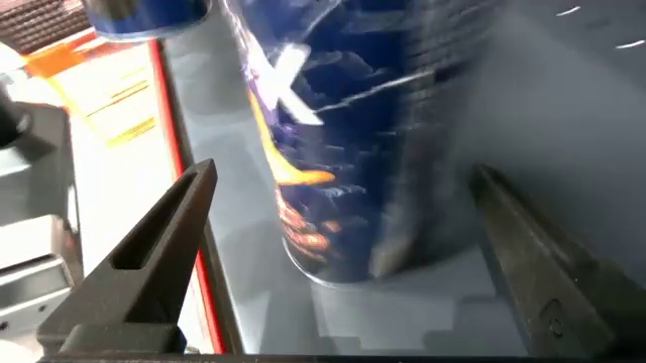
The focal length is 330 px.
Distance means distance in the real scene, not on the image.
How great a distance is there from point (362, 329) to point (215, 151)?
0.150m

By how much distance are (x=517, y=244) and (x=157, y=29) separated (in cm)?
18.1

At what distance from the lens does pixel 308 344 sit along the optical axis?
0.522 feet

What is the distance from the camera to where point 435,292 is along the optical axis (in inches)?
6.63

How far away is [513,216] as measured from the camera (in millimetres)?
96

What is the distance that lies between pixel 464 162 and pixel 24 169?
1.496 feet

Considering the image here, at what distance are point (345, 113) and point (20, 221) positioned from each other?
39.9cm

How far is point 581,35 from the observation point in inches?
10.24

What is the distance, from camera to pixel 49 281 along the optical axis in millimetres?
304

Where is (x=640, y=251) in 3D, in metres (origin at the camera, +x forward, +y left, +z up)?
(0.172, -0.169, -0.038)

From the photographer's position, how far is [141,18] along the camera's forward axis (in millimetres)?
158

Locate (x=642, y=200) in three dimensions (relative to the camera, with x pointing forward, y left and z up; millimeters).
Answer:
(188, -185, -12)

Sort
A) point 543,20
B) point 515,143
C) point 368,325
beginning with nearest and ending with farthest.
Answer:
point 368,325 < point 515,143 < point 543,20

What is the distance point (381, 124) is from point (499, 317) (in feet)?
0.425

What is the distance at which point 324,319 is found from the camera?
165mm

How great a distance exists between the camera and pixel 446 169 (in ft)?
0.686

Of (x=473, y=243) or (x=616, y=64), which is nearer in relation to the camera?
(x=473, y=243)

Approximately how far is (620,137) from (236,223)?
0.251 m

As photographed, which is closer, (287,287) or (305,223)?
(305,223)

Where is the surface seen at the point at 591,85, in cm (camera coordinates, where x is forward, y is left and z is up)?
(23.6, -19.6, 6.9)

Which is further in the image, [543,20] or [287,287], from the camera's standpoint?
[543,20]

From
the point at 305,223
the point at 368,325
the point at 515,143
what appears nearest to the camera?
the point at 305,223

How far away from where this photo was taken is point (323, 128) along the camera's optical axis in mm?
90
